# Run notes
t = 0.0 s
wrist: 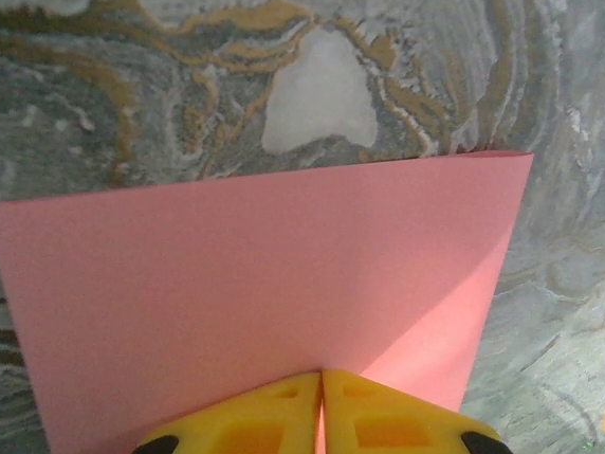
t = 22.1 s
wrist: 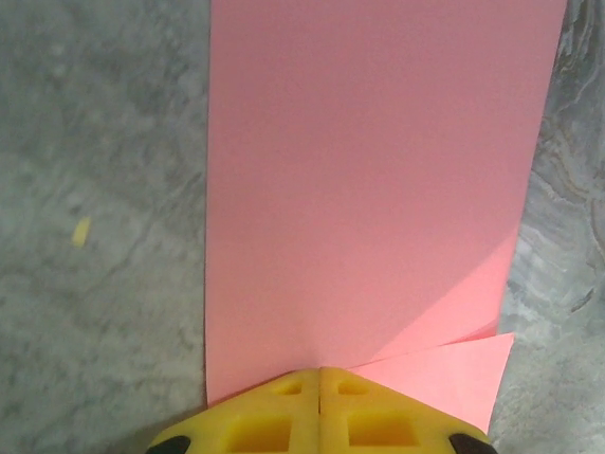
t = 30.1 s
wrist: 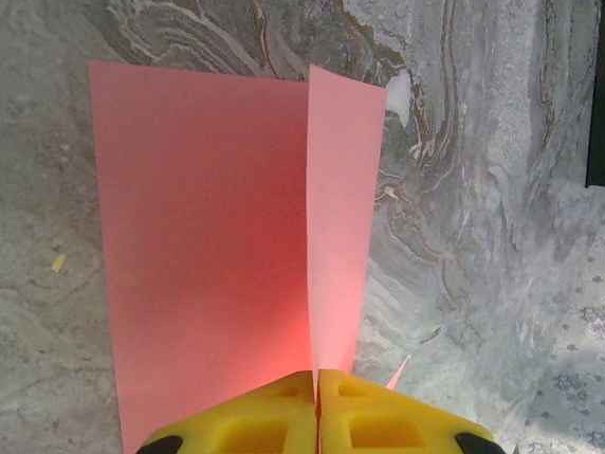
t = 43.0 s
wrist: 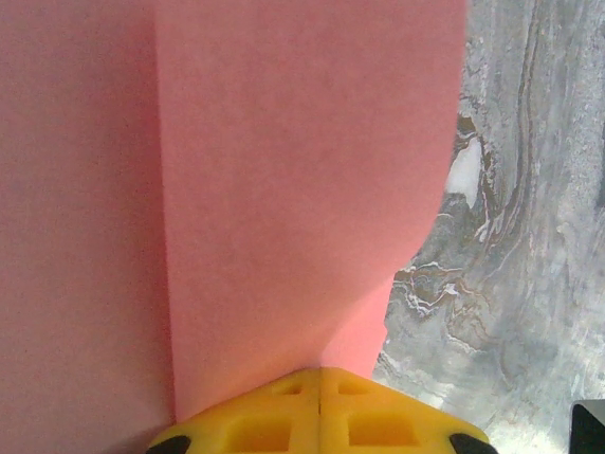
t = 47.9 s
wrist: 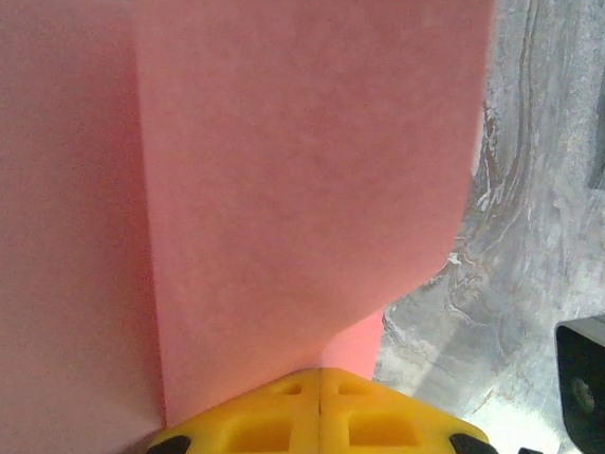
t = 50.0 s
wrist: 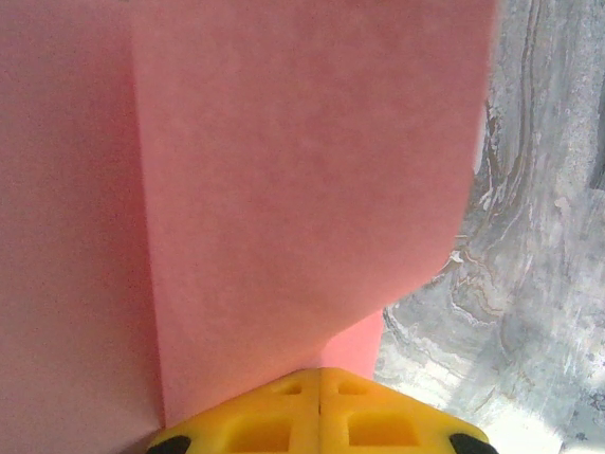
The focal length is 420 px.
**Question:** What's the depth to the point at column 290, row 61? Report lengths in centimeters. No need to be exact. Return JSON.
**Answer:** {"answer_cm": 5}

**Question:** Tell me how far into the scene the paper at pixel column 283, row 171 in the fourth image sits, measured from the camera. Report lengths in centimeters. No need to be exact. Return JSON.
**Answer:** {"answer_cm": 7}

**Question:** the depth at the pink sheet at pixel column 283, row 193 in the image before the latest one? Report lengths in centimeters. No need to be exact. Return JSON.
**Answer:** {"answer_cm": 6}

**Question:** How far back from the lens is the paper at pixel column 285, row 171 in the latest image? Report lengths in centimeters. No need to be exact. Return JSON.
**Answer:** {"answer_cm": 6}

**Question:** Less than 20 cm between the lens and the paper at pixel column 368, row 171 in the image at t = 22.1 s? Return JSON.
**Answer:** {"answer": true}

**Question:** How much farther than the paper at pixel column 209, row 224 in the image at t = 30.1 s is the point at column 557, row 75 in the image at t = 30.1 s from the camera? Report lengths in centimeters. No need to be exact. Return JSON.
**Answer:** {"answer_cm": 16}

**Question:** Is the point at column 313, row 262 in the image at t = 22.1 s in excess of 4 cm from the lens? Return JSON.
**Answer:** {"answer": true}

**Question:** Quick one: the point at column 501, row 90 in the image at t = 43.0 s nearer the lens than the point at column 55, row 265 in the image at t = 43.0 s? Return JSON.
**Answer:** {"answer": false}

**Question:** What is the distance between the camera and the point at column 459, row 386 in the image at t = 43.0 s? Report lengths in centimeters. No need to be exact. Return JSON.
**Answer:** {"answer_cm": 16}

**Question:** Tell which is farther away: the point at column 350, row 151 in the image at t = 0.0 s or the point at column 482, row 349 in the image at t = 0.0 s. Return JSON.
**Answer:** {"answer": "point at column 482, row 349 in the image at t = 0.0 s"}

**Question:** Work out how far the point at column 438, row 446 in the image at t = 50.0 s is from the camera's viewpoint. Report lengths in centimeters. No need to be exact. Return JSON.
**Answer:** {"answer_cm": 6}

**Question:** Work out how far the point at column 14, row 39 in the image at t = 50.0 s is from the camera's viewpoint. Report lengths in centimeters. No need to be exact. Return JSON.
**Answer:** {"answer_cm": 4}

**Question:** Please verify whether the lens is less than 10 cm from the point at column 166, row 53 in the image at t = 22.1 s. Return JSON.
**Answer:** {"answer": true}

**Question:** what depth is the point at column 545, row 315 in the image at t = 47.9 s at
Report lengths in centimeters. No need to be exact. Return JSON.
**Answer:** {"answer_cm": 25}

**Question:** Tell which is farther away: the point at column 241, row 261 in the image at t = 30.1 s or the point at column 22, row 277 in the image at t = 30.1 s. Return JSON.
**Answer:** {"answer": "point at column 241, row 261 in the image at t = 30.1 s"}

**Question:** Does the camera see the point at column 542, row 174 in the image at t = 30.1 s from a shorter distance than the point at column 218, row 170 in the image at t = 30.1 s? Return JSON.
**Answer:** {"answer": false}

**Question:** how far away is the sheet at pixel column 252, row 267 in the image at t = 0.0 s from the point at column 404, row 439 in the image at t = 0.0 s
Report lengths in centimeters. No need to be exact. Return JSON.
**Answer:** {"answer_cm": 4}

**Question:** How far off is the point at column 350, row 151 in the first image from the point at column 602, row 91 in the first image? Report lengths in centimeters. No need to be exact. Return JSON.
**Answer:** {"answer_cm": 8}

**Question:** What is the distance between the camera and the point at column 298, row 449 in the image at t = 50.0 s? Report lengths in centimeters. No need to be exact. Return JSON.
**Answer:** {"answer_cm": 6}

